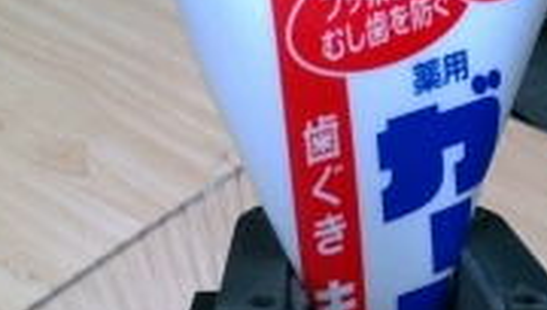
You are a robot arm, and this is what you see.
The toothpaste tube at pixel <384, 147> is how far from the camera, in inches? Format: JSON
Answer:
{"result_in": 2.9}
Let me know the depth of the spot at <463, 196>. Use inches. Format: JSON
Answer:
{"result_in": 3.1}
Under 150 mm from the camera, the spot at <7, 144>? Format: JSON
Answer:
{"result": false}
